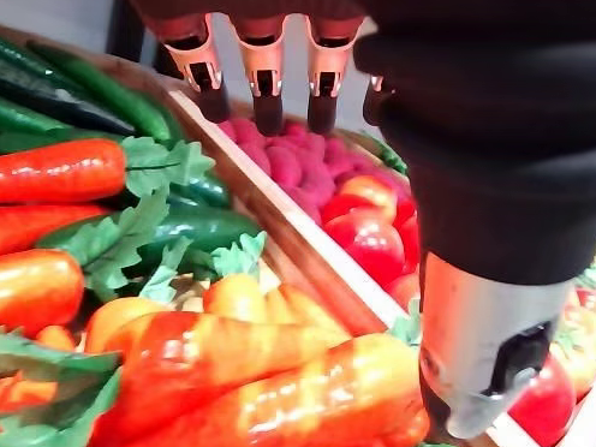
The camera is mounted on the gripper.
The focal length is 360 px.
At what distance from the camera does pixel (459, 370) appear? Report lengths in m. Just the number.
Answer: 0.083
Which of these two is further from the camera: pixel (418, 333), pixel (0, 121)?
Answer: pixel (0, 121)
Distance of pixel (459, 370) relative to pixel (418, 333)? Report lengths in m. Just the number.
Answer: 0.135
